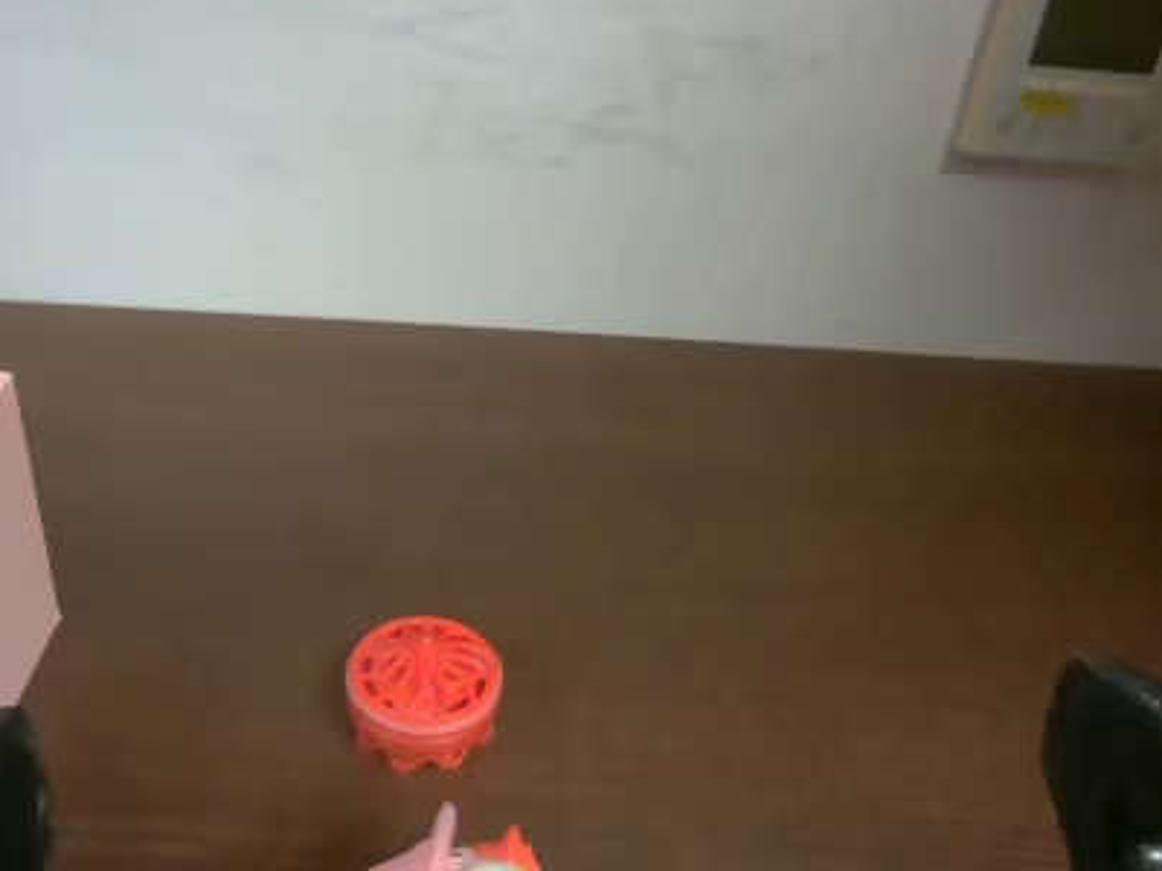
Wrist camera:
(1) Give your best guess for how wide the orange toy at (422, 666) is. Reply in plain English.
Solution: I'd say 48 mm.
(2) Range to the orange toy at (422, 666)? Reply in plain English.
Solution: That's 312 mm.
